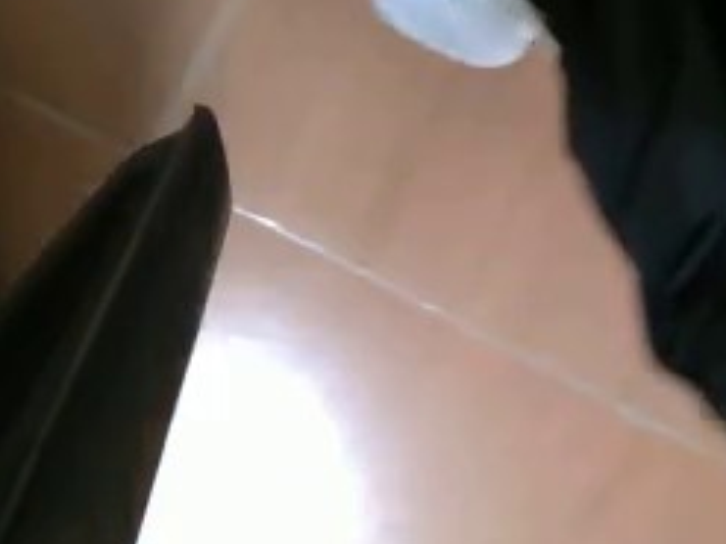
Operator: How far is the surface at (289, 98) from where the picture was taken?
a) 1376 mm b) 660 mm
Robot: b)
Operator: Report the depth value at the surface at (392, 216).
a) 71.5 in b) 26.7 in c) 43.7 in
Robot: b)
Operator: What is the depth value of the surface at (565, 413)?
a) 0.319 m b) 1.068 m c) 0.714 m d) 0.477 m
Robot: c)
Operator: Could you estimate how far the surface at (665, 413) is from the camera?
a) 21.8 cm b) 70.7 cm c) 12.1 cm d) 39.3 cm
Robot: b)
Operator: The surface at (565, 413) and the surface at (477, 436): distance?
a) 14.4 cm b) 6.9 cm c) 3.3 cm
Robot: b)
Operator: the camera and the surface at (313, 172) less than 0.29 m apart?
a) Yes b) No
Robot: b)
